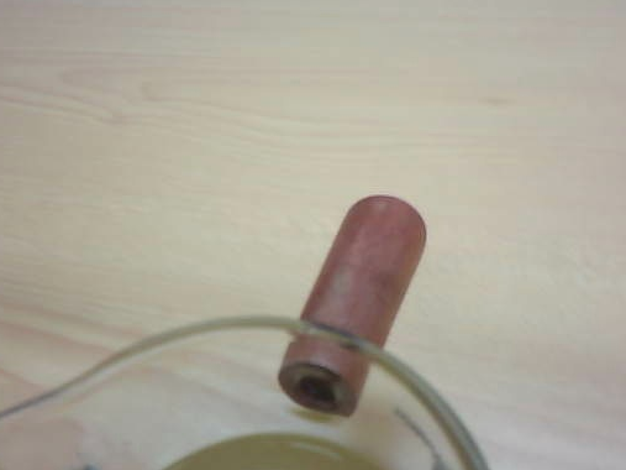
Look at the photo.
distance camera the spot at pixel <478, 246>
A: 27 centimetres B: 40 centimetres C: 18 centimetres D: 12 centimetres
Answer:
C
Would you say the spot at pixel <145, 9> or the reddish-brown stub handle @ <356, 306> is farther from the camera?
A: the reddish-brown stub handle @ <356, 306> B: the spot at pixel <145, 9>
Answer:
B
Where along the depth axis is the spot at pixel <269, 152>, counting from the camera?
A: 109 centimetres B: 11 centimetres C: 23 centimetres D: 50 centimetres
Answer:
C
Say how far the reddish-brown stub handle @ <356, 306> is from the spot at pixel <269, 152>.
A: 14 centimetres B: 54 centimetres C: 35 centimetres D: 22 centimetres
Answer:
A
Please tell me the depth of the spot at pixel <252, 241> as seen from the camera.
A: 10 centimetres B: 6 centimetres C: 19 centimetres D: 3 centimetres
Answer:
C
